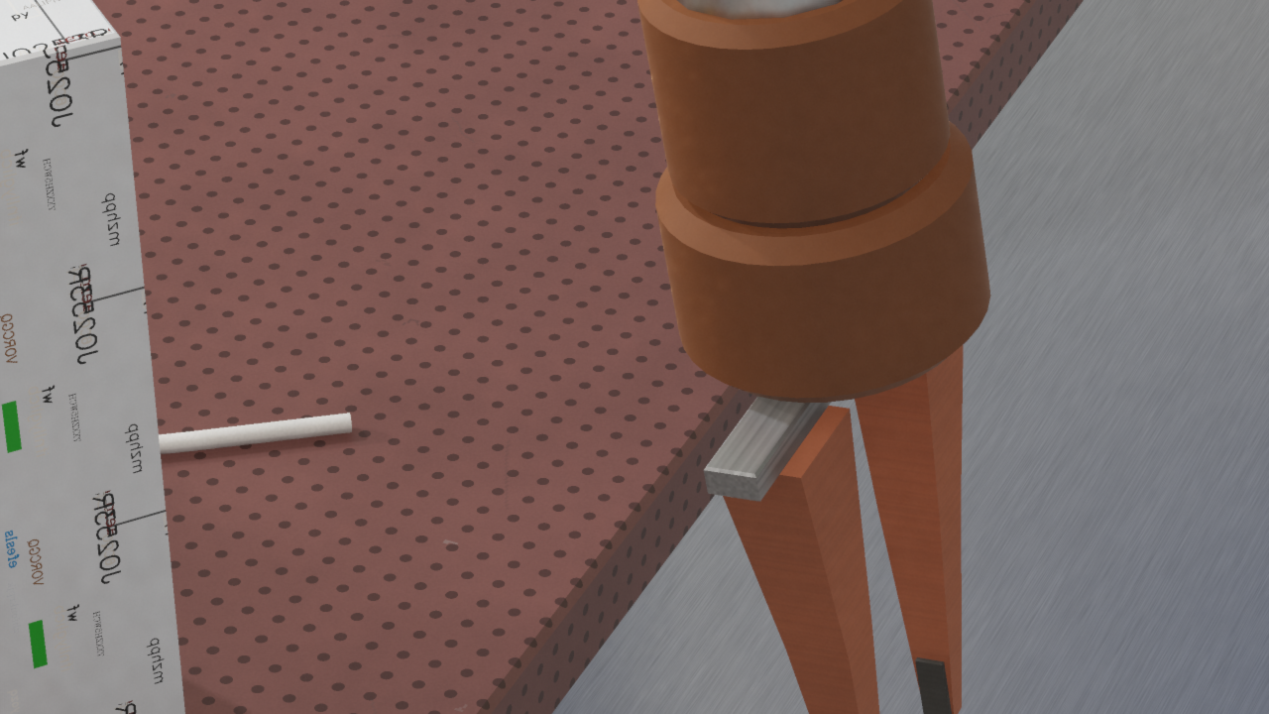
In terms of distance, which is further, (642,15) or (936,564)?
(936,564)

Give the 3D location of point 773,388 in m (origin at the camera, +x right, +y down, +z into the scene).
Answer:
(0.025, 0.006, 0.724)

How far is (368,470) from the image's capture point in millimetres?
1041

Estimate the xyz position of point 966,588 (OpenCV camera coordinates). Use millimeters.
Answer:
(181, 127, 2243)

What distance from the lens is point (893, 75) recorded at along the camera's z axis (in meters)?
0.698

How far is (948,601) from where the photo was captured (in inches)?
31.48

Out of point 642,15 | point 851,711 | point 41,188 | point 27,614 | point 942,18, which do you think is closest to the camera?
point 642,15

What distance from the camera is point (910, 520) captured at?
79.0 cm

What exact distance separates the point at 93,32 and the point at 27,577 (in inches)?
5.08

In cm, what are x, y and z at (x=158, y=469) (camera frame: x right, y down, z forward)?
(-10.2, 2.4, 88.2)

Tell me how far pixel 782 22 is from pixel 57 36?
193 mm

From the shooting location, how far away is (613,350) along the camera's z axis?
1084 millimetres

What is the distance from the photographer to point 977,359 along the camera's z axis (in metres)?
2.424

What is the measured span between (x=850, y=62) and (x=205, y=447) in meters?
0.392

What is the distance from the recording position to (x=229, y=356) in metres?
1.084

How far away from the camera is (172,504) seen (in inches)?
40.57

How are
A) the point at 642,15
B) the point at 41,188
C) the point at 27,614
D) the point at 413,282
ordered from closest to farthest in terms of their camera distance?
1. the point at 642,15
2. the point at 41,188
3. the point at 27,614
4. the point at 413,282

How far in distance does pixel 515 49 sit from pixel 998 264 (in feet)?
4.328

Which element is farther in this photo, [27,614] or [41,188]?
[27,614]

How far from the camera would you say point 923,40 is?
703 millimetres

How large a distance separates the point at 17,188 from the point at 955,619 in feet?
0.681

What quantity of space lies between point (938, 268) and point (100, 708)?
0.274 metres

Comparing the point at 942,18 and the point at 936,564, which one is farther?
the point at 942,18
